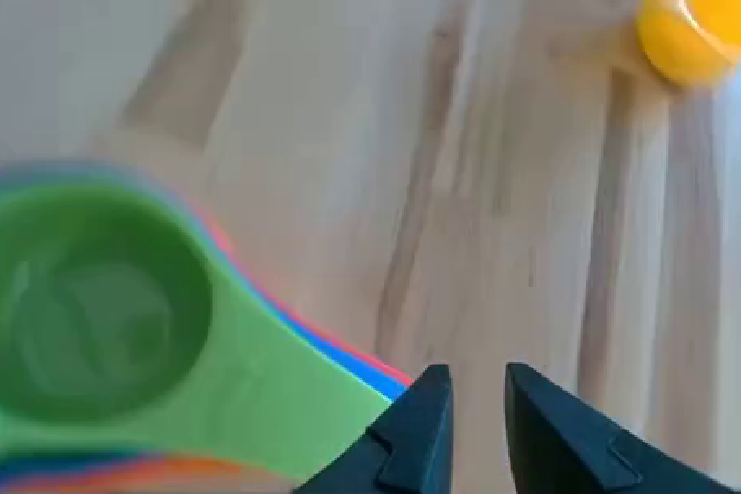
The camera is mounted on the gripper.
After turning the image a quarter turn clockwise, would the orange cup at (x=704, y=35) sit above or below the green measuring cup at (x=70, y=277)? below
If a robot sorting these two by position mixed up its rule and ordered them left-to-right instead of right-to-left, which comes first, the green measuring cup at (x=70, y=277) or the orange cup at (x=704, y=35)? the green measuring cup
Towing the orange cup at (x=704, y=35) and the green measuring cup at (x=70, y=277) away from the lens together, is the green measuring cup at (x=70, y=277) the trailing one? yes
